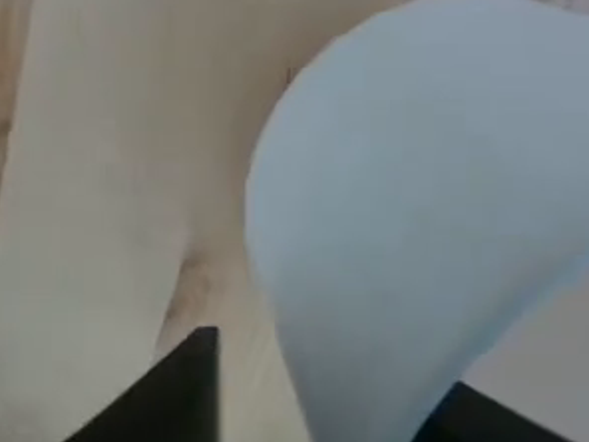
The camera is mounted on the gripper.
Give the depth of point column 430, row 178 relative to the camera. Looks like 0.083m.
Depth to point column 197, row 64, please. I'd say 0.136m.
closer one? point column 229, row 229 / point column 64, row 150 Point column 64, row 150.
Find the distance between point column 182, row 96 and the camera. 0.138m.
